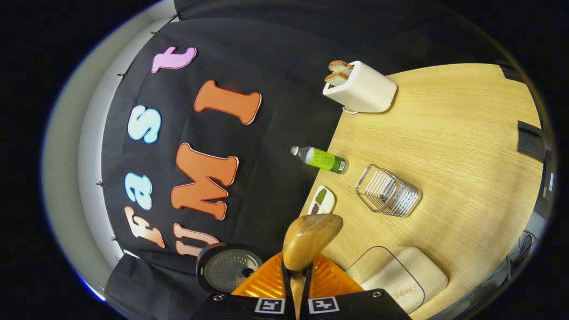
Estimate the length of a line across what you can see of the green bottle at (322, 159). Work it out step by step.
Physical size ≈ 19.0 cm
Edge pixels: (290, 149), (345, 167)
Size in the image = √((345 − 290)² + (167 − 149)²) = 58 px
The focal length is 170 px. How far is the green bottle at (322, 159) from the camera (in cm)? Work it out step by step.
Distance = focal length × physical size ÷ size in the image = 170 × 19.0 ÷ 58 = 55.7 cm
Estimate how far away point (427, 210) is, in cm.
24.8
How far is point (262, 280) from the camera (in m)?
0.089
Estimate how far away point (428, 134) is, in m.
0.282
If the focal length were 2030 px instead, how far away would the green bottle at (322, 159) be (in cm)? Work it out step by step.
Distance = focal length × physical size ÷ size in the image = 2030 × 19.0 ÷ 58 = 665.0 cm
